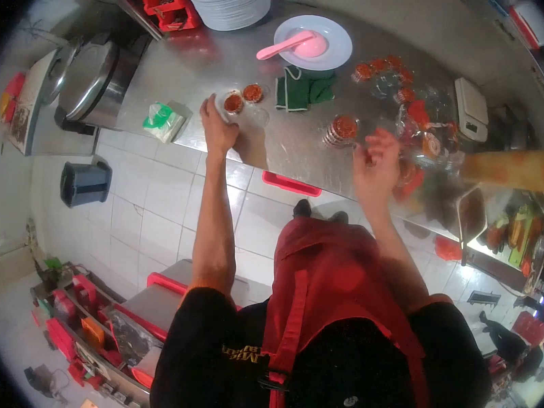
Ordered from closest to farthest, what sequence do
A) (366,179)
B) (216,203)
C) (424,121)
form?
1. (366,179)
2. (216,203)
3. (424,121)

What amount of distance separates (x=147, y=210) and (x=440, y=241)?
7.333ft

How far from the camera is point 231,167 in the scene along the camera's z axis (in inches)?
58.43

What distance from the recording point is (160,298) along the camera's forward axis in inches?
34.38

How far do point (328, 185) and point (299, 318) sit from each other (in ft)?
1.20

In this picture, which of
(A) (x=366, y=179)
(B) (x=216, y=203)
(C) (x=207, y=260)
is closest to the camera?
(A) (x=366, y=179)

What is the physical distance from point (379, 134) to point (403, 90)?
33.3 cm

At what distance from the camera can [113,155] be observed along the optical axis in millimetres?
1438

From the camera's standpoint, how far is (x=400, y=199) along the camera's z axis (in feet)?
1.75

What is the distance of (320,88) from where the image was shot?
1.611 ft

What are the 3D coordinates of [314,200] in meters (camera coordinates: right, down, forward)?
(0.293, -0.024, 1.416)

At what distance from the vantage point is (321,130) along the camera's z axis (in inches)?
20.59

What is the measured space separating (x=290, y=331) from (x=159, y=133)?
581 millimetres

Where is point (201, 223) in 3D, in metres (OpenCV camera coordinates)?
(-0.134, 0.037, 0.381)

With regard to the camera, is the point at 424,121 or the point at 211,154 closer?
the point at 211,154

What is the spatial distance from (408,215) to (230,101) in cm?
61.2

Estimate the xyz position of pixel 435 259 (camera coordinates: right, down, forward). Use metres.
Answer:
(1.593, 0.544, 1.540)

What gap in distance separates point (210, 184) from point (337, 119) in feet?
0.94

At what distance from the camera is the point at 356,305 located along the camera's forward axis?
0.825ft

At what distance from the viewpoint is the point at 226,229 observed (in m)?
0.39

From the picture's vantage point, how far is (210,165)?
411 millimetres
